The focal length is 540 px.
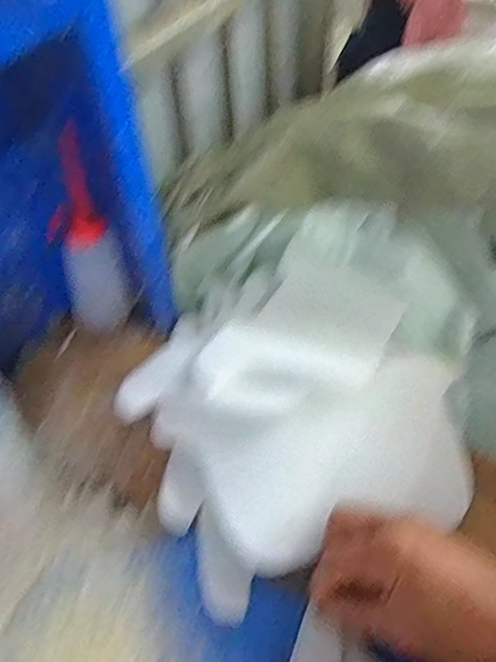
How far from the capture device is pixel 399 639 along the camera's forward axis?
328mm

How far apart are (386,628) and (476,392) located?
0.340 m

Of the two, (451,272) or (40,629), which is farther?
(451,272)

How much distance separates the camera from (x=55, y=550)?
1.388ft

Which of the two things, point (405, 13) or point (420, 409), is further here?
point (405, 13)

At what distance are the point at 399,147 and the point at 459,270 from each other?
7.22 inches

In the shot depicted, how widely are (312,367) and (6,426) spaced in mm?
233

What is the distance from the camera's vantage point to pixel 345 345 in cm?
45.4

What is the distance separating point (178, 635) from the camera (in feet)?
1.248

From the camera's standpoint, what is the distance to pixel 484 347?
589 millimetres

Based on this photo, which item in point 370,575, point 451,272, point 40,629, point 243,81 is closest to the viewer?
point 370,575

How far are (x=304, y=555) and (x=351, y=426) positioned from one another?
98 mm

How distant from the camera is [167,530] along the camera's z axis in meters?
0.416

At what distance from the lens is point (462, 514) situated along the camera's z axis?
396 mm

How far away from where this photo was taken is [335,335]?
1.503 ft

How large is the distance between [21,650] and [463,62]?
0.661 meters

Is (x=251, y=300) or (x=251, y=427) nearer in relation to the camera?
(x=251, y=427)

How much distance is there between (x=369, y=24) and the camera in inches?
54.22

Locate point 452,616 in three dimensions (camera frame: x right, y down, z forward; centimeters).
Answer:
(11.1, 15.5, 30.2)

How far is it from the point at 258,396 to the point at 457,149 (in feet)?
0.868

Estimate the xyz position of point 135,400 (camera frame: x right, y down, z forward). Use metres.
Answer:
(-0.091, 0.056, 0.443)

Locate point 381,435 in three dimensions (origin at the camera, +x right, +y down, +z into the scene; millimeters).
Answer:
(101, 79, 415)

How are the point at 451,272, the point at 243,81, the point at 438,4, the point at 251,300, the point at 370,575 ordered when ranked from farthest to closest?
the point at 438,4
the point at 243,81
the point at 451,272
the point at 251,300
the point at 370,575
